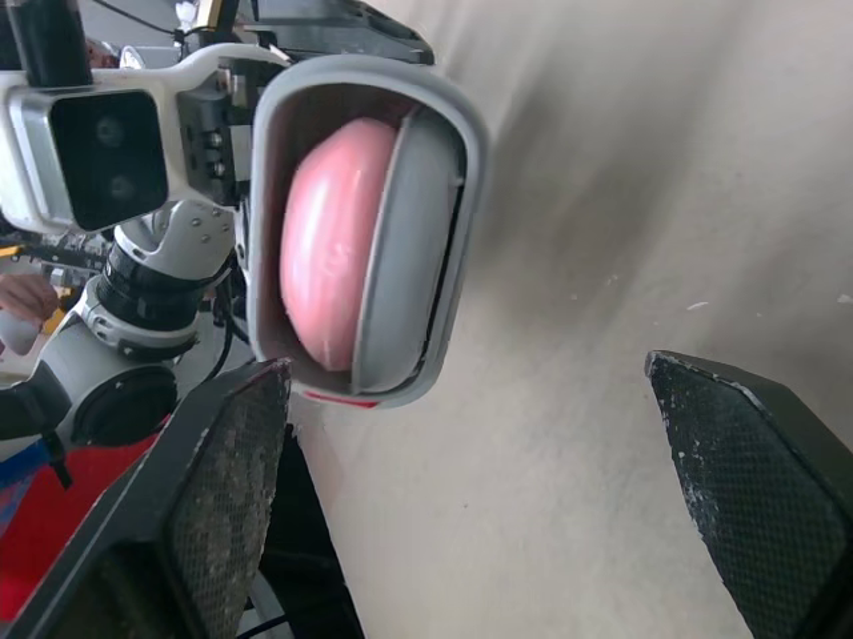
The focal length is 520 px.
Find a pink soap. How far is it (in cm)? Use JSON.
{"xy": [332, 246], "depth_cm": 8.9}
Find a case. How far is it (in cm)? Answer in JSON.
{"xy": [435, 199], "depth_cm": 8.9}
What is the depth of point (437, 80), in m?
0.087
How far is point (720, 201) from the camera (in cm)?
11.6
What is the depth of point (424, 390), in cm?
11.1
